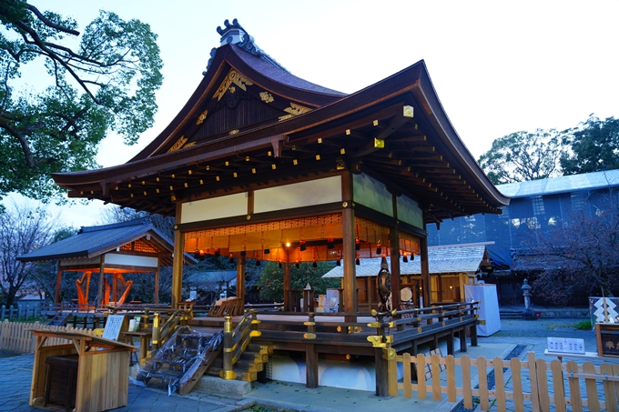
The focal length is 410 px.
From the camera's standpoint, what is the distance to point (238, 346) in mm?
8047

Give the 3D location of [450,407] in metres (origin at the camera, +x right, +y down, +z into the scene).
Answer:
(2.15, 3.08, 6.27)

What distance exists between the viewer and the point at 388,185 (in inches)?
404

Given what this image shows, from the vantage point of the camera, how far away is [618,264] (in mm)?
20141

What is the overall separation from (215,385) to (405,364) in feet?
11.5

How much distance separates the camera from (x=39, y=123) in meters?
12.2

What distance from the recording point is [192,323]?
32.8ft

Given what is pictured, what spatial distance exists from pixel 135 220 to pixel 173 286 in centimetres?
1276

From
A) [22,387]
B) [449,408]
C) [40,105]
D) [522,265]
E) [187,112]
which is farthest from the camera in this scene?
[522,265]

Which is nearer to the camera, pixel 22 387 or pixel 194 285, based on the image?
pixel 22 387

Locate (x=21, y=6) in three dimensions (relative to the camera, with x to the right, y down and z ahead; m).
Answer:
(-7.12, -4.92, 10.14)

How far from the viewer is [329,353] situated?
8.07m

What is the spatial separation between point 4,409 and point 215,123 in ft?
24.1

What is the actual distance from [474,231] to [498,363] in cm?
2956

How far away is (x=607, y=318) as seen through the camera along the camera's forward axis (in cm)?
1473

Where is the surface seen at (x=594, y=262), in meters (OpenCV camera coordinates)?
(13.89, 2.75, 19.98)

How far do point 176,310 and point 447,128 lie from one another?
6.96 meters

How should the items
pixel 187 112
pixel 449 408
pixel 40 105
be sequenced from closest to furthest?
pixel 449 408
pixel 187 112
pixel 40 105

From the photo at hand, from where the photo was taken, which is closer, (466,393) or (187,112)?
(466,393)

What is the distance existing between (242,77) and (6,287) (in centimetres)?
3507

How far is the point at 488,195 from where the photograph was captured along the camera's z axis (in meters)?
11.2

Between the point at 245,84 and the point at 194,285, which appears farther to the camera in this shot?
the point at 194,285

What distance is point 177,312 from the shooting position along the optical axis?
30.7 ft
